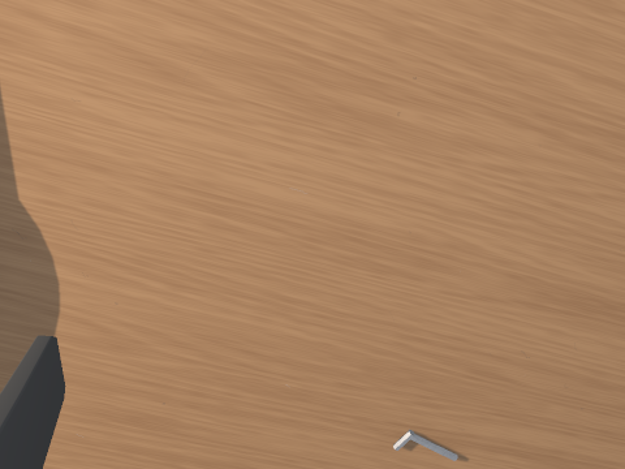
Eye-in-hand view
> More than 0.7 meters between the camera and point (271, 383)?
no
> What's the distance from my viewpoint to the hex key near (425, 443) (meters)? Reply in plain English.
The hex key near (425, 443) has a depth from the camera of 0.366 meters.
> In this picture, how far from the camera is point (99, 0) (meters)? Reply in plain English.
From the lens, point (99, 0) is about 0.245 meters away.
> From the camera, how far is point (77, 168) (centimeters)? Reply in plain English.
The distance between the lens and point (77, 168) is 27.7 centimeters.
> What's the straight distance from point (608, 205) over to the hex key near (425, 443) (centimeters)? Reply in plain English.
Going straight from point (608, 205) to the hex key near (425, 443) covers 14.7 centimeters.
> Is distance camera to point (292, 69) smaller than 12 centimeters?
no
